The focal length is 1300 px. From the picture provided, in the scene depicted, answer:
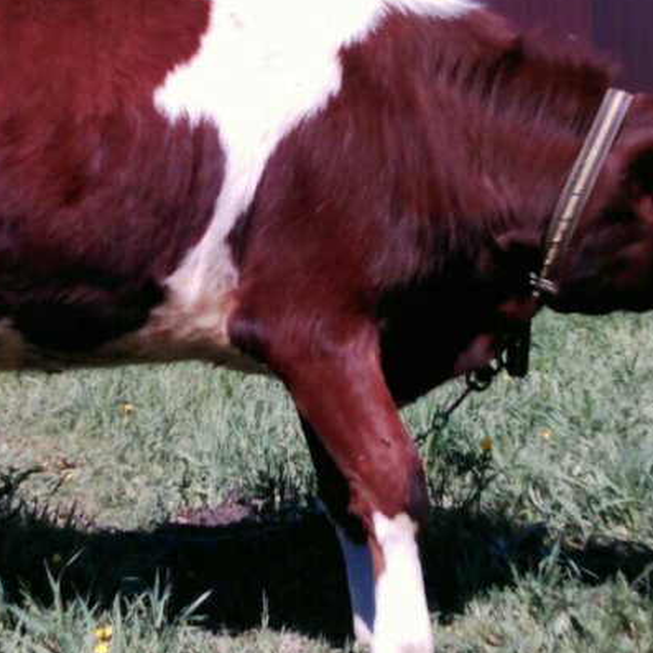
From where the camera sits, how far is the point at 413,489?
2986 millimetres

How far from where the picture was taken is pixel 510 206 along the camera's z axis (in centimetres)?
325

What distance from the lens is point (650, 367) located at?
215 inches

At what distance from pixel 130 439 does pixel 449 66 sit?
2325 millimetres

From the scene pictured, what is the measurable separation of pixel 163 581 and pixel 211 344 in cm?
94

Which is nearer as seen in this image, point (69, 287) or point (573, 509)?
point (69, 287)

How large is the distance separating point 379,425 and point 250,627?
934mm

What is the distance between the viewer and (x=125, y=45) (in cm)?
296

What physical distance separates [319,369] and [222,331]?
0.26 m

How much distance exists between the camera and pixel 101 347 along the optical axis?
309 cm

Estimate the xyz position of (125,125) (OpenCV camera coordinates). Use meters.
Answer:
(-0.45, -0.45, 2.89)

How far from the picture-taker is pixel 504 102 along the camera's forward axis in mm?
3284

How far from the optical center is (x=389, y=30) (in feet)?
10.4

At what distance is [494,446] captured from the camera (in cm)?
459

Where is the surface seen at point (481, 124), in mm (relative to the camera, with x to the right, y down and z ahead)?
(381, -502, 3246)

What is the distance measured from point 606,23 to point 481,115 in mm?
15670

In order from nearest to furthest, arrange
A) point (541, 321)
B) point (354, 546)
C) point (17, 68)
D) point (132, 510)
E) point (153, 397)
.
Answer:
point (17, 68), point (354, 546), point (132, 510), point (153, 397), point (541, 321)

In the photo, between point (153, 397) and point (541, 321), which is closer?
point (153, 397)

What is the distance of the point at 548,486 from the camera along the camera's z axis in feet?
13.9

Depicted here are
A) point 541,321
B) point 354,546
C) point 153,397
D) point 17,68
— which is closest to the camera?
point 17,68

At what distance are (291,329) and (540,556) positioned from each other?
133 cm

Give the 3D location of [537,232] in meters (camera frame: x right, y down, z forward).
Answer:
(0.52, -0.23, 3.26)
